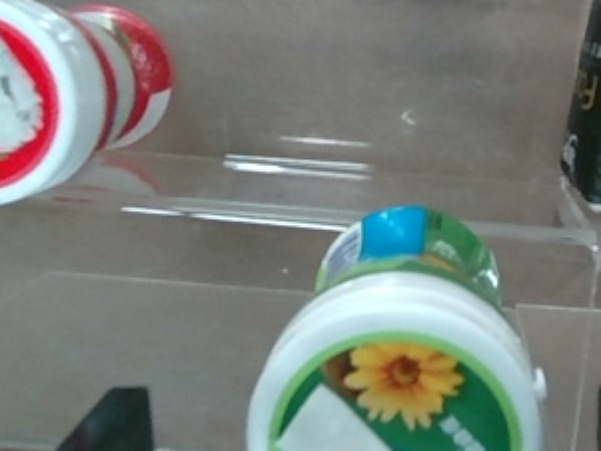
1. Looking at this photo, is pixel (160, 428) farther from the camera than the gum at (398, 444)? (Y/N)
Y.
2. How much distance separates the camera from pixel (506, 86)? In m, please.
0.336 m.
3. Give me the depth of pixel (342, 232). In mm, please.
232 mm.
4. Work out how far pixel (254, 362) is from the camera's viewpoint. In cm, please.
23.8 cm.
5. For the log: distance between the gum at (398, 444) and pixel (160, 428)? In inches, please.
4.8 in.
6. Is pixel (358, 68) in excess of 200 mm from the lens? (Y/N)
Y.
